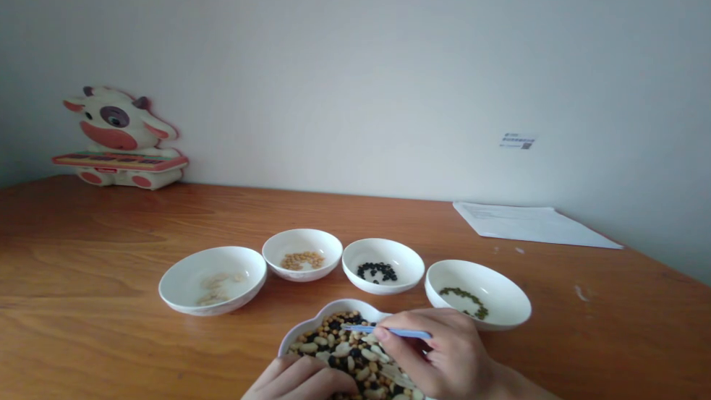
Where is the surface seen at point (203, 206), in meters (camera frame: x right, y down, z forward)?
(-0.387, 0.021, 0.537)

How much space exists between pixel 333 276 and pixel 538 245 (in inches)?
17.96

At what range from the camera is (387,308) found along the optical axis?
0.305 m

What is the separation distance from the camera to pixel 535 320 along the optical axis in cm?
31.0

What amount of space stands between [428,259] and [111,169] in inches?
31.34

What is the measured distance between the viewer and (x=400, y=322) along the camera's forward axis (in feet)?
0.628

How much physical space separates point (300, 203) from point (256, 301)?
343 mm

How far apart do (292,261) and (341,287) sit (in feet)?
0.315

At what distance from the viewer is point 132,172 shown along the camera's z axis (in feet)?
1.790

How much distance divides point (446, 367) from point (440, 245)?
0.324 m

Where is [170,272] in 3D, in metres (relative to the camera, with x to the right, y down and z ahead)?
(-0.231, 0.120, 0.256)

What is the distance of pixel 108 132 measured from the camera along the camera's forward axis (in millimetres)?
499

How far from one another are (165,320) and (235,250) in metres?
0.127

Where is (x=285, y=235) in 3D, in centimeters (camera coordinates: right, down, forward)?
(-11.2, 7.6, 34.8)

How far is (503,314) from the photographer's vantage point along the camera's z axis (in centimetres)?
29.1

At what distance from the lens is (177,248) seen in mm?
377

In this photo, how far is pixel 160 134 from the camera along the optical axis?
545 millimetres

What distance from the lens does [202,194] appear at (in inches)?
23.99
